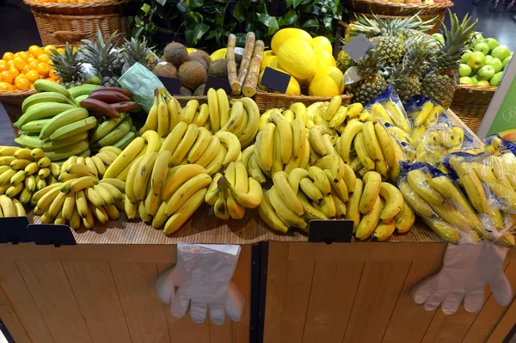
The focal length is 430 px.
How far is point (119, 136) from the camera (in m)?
1.31
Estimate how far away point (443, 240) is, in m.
1.10
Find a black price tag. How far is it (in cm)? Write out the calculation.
Location: (52, 235)
Endpoints: (28, 231), (74, 238)
Span in pixels = √((74 − 28)² + (238 − 231)²) = 47 px
Actual span ≈ 11.3 cm
Depth = focal length × actual span ÷ span in pixels = 430 × 11.3 ÷ 47 = 103.4 cm
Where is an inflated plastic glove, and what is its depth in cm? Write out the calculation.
Location: (466, 278)
Endpoints: (414, 301), (506, 254)
Span in pixels = √((506 − 414)² + (301 − 254)²) = 103 px
Actual span ≈ 27.7 cm
Depth = focal length × actual span ÷ span in pixels = 430 × 27.7 ÷ 103 = 115.6 cm
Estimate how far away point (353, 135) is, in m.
1.21
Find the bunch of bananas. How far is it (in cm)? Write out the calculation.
Location: (164, 191)
Endpoints: (125, 192), (206, 189)
Span in pixels = √((206 − 125)² + (192 − 189)²) = 81 px
Actual span ≈ 20.4 cm
Depth = focal length × actual span ÷ span in pixels = 430 × 20.4 ÷ 81 = 108.3 cm
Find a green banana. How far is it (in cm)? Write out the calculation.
Location: (42, 112)
Endpoints: (14, 124), (76, 106)
Span in pixels = √((76 − 14)² + (124 − 106)²) = 65 px
Actual span ≈ 18.6 cm
Depth = focal length × actual span ÷ span in pixels = 430 × 18.6 ÷ 65 = 123.0 cm
